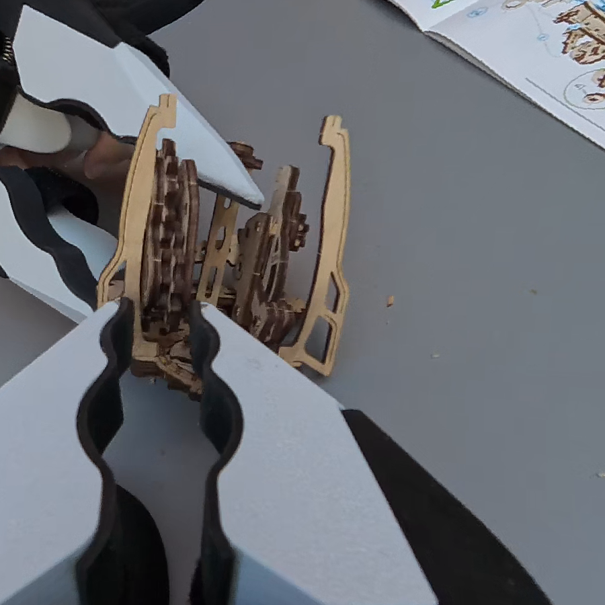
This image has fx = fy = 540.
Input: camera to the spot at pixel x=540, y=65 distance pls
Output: ~25.8 centimetres
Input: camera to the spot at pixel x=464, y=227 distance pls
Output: ~21.7 centimetres
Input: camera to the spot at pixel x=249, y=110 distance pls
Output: ~31.0 centimetres
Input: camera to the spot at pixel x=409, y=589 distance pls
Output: ~6.8 centimetres
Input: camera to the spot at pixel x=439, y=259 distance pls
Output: ~21.0 centimetres
